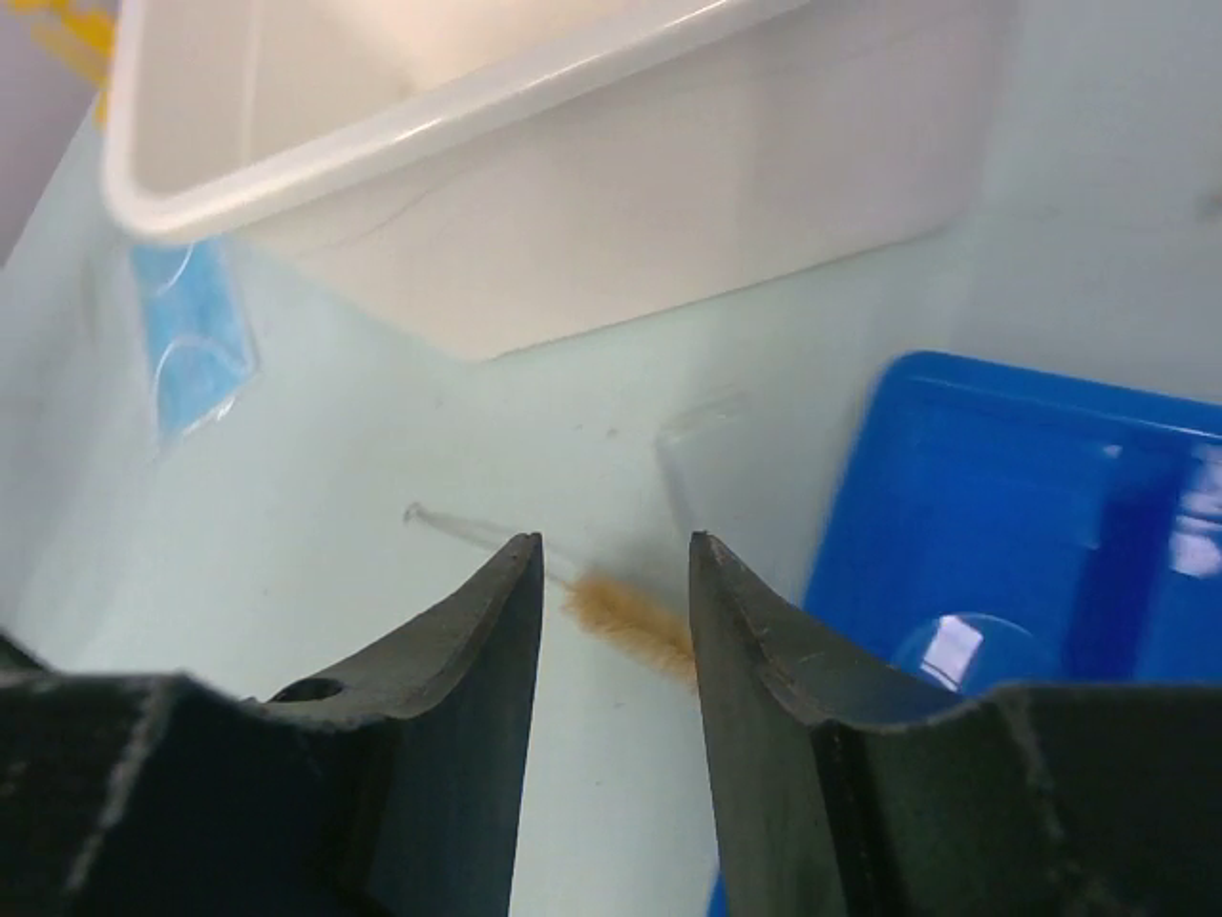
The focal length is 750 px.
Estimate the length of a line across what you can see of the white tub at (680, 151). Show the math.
Real size ≈ 32.3 cm
Opposite edges: (104, 179), (976, 179)
Size in the image = 976 − 104 = 872 px
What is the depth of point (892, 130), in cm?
25.2
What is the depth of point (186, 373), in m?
0.48
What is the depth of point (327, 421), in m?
0.43
